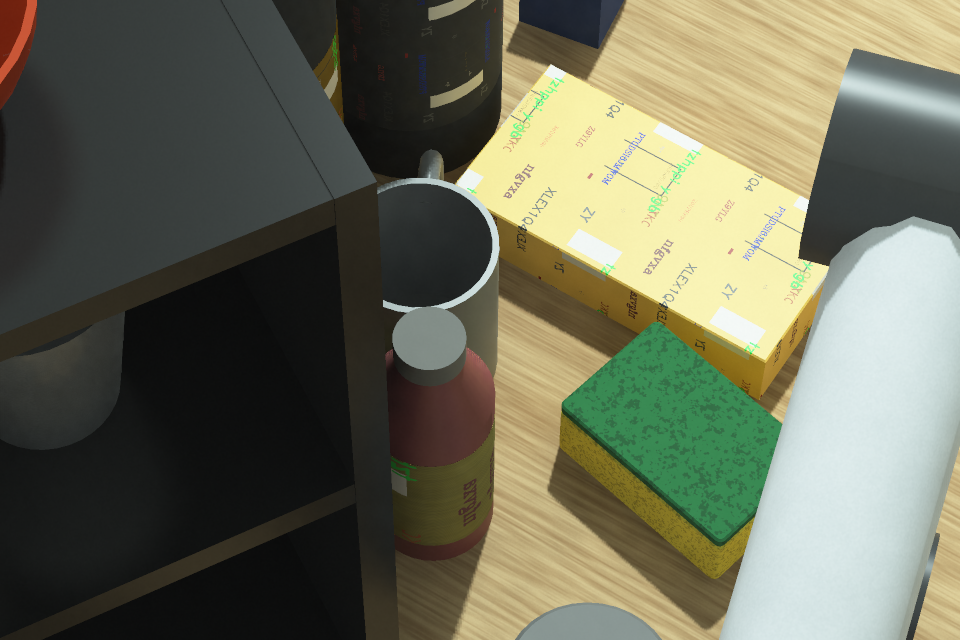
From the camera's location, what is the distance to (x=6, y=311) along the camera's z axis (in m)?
0.85

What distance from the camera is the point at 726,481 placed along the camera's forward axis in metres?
1.23

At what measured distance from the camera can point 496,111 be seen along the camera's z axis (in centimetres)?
135.7

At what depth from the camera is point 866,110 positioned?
0.68m

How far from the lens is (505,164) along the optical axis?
1.32 meters

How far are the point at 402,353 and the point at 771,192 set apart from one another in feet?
0.83

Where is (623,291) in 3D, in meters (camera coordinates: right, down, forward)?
(0.066, -0.013, 1.287)

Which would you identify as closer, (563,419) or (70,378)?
(70,378)

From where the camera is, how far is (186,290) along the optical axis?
108.1 cm

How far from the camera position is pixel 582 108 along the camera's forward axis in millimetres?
1334

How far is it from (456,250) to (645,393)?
10.9cm

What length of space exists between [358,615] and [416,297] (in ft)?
0.70

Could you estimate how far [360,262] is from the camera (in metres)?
0.91

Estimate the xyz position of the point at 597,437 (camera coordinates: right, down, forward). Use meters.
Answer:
(0.052, 0.052, 1.237)

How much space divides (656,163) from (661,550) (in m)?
0.19

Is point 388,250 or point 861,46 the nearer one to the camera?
point 388,250

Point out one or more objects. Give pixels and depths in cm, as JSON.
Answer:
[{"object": "bottle", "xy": [439, 436], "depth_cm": 115.7}, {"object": "box", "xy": [649, 227], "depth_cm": 129.9}]

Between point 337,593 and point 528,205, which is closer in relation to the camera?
point 337,593
